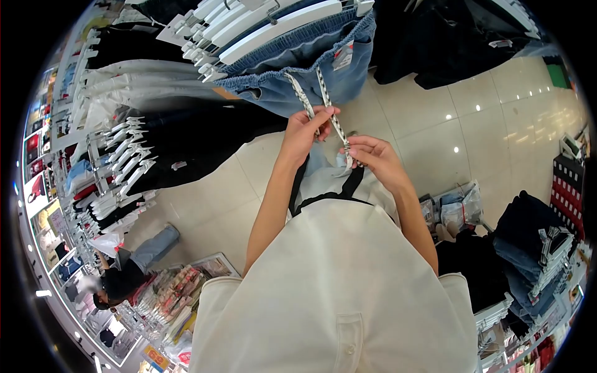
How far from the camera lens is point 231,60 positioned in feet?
0.742

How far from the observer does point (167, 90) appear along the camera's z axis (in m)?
0.389

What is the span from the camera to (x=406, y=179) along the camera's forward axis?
342 millimetres

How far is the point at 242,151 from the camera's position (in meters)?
1.502

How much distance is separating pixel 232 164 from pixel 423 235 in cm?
157.6

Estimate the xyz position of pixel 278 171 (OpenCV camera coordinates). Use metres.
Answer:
(-0.054, -0.052, 0.349)

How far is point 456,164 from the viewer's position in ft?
3.896

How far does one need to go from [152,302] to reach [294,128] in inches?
81.76

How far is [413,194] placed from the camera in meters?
0.345

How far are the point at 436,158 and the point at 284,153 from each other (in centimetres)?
135.7

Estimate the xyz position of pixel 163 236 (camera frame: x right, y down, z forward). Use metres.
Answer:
(-1.835, 0.474, 1.874)

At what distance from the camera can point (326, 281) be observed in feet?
0.730

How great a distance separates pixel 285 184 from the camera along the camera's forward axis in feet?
1.207

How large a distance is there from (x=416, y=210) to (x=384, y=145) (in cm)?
15.0

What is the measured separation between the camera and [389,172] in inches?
13.38

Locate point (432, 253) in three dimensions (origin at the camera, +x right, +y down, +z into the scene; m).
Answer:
(0.289, 0.127, 0.357)

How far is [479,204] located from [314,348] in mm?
1658

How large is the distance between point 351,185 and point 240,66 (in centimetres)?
33.0
